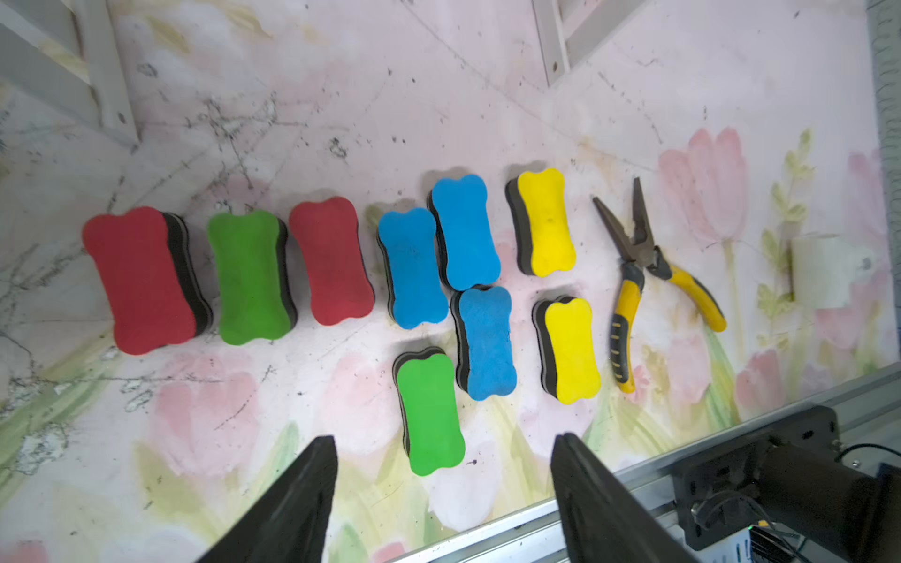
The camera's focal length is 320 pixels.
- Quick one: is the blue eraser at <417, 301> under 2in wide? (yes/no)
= yes
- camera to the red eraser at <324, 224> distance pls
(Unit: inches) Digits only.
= 7.5
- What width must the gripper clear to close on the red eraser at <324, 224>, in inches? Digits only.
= 1.3
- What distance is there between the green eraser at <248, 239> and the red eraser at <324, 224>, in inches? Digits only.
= 1.6
